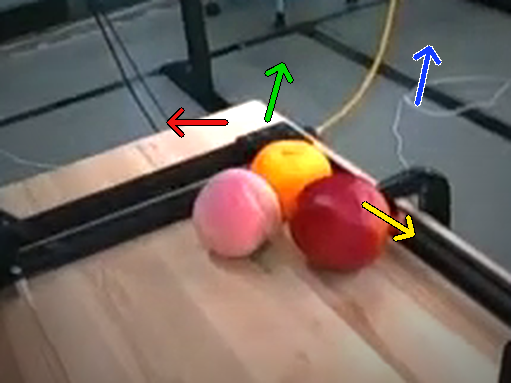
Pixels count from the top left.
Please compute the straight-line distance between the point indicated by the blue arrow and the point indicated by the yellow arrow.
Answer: Roughly 2.64m.
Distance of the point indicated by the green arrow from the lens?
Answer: Maybe 3.23m.
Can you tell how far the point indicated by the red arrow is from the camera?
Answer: Approximately 2.86m.
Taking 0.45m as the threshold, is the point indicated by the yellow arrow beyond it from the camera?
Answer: Yes.
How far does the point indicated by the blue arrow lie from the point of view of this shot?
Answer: Around 3.20m.
